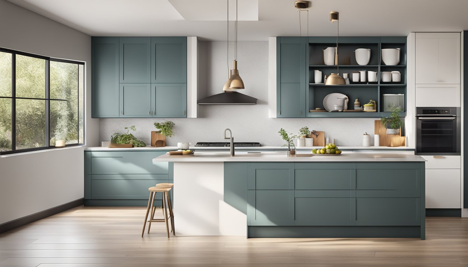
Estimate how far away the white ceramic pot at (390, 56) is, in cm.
612.1
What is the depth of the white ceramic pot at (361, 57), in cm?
617.2
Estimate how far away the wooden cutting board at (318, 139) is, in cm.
657.0
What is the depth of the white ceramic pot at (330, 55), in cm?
618.4
